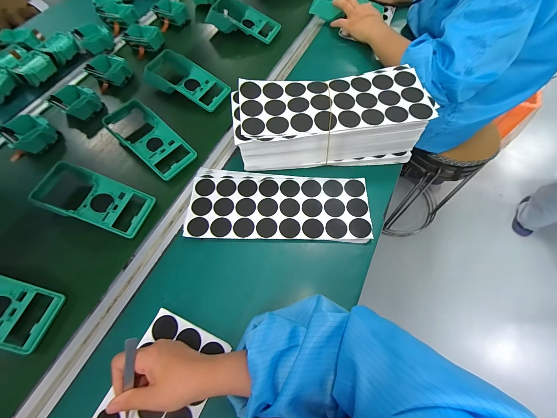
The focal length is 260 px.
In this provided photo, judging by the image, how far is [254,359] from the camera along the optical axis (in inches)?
10.53

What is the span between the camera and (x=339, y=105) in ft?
1.37

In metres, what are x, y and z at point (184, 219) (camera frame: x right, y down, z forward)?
(-0.158, 0.017, 0.435)

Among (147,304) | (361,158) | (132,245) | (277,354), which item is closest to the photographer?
(277,354)

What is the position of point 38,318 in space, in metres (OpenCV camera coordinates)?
(-0.334, 0.152, 0.363)

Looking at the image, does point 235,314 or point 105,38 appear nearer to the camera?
point 235,314

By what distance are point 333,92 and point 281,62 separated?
27.2 cm

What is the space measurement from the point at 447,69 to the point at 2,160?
2.855 feet

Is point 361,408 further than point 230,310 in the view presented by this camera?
No

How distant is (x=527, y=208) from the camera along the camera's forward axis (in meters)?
1.19

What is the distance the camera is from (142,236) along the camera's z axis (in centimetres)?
43.3

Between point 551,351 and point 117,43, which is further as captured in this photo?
point 551,351

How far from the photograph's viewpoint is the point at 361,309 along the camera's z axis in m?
0.29

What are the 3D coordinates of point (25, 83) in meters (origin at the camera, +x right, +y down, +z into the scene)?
(-0.595, -0.294, 0.611)

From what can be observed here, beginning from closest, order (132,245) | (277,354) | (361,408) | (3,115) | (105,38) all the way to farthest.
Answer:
(361,408), (277,354), (132,245), (3,115), (105,38)

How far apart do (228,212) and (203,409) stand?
268 millimetres

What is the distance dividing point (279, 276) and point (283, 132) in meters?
0.22

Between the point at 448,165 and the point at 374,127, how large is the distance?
21.51 inches

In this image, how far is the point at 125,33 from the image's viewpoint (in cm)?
65.3

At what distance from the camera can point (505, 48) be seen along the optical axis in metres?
0.47

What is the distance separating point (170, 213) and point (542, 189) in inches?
56.98

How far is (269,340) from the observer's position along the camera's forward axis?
0.928 ft

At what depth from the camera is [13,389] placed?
0.35m
